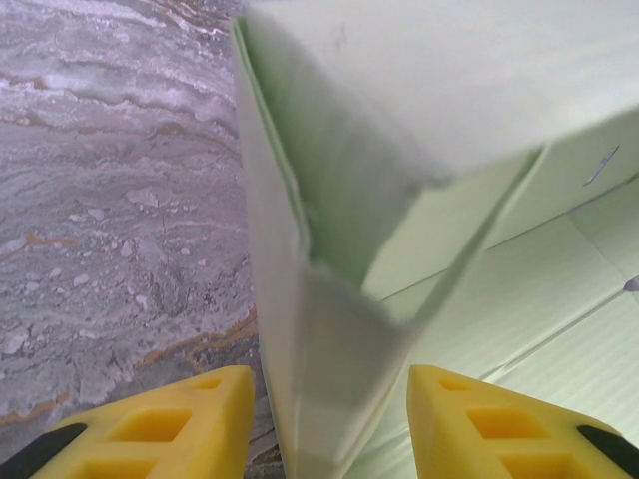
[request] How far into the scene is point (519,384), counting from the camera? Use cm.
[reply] 13.5 cm
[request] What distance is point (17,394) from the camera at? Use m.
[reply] 0.101 m
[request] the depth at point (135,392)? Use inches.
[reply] 4.3 in
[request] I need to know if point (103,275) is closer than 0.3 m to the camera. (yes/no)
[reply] Yes
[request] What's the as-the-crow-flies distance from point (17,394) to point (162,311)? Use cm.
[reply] 4.0 cm
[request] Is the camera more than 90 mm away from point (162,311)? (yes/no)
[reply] Yes
